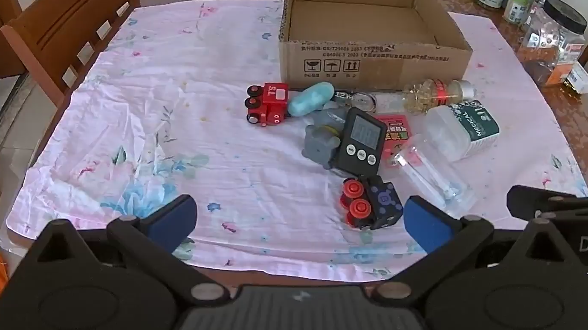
Q: Imagine showing someone this image flipped left-to-right; which object would they see farther right, the black timer or the red toy train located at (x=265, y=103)?
A: The red toy train.
Q: If the robot grabbed the red toy train when it meant to grab the black timer, did it err to the right or left?
A: Left.
